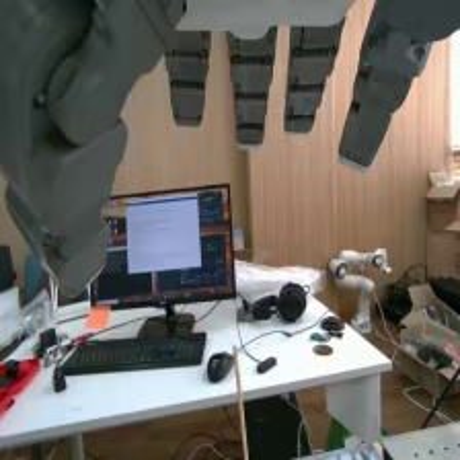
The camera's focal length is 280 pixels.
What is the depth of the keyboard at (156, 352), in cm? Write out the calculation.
Real size ~ 43.6 cm
Opposite edges: (68, 359), (205, 349)
Size in pixels = sqrt((205 - 68)**2 + (359 - 349)**2) = 137 px
Depth = focal length * real size / size in pixels = 280 * 43.6 / 137 = 89.1 cm
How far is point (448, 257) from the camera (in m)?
2.763
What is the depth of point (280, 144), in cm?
267.0
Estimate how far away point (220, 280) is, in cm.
103.5
